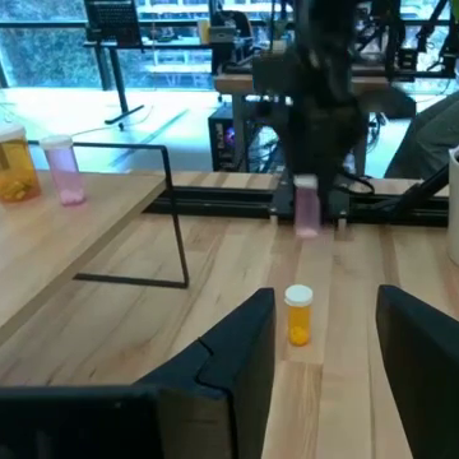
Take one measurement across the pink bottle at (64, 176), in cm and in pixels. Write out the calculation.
Physical span: about 6.3 cm
Endpoints: (54, 135), (72, 204)
Span in the image = sqrt((72 - 54)^2 + (204 - 135)^2) = 71 px
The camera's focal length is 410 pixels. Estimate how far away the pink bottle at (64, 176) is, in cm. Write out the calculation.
Distance = focal length * physical span / span in the image = 410 * 6.3 / 71 = 36.4 cm
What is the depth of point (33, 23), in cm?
402.4
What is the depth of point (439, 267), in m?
0.549
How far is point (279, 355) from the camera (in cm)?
41.5
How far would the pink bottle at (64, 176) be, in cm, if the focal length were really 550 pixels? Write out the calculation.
Distance = focal length * physical span / span in the image = 550 * 6.3 / 71 = 48.8 cm
